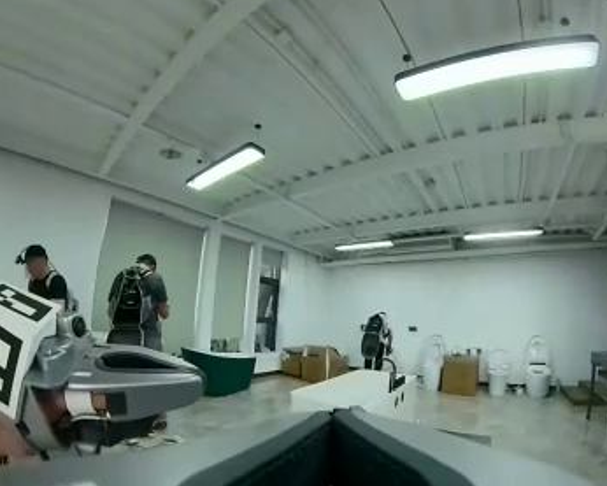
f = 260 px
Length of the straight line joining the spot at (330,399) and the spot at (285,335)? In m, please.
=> roughly 3.46 metres
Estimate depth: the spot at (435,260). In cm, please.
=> roughly 508 centimetres
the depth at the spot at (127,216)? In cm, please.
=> roughly 357 centimetres
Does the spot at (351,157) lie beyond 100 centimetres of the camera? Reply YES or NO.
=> YES
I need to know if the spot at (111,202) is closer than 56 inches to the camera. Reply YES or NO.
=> NO
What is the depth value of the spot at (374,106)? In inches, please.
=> roughly 82 inches
